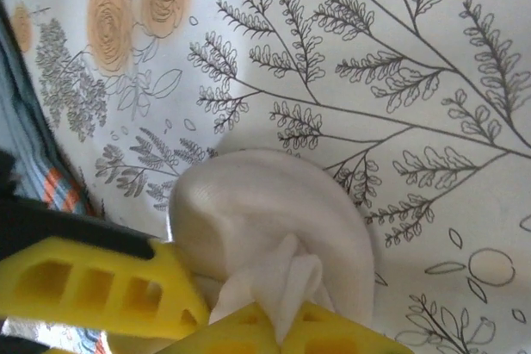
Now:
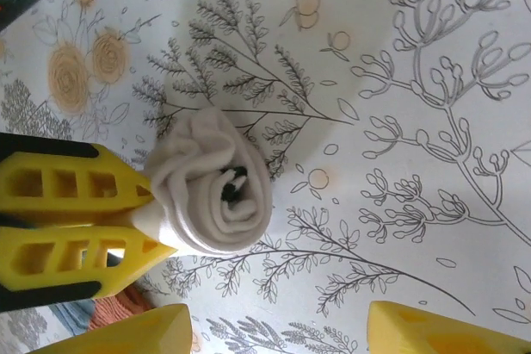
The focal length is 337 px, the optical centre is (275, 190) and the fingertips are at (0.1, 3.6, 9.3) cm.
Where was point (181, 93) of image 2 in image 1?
[261, 68]
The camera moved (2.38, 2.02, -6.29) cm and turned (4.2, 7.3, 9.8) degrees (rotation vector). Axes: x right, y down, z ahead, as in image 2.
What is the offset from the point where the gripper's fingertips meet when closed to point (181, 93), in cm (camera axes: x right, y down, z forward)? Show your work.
In image 1: (261, 68)
Lens distortion: small
Corrected for the turn = (261, 68) rotated by (-4.2, -7.3, -9.8) degrees = (200, 101)
Disparity in x = 200 − 181 = 19 px
Pixels from centre = 200 − 275 = -75 px
Depth = (focal length × move right − pixels from centre × move ahead) / disparity = (337 × 2.38 − (-75) × (-6.29)) / 19 = (802.06 − 471.75) / 19 = 330.31 / 19 = 17.4 cm
Right of the camera = (x − centre x) × depth / focal length = (181 − 275) × 17.4 / 337 = -4.9 cm
Down from the camera = (y − centre y) × depth / focal length = (93 − 190) × 17.4 / 337 = -5.0 cm
Offset = (right, down, depth) − fingertips = (-4.9, -5.0, 17.4) − (0.1, 3.6, 9.3) = (-5.0, -8.6, 8.1) cm
Between the fingers? no
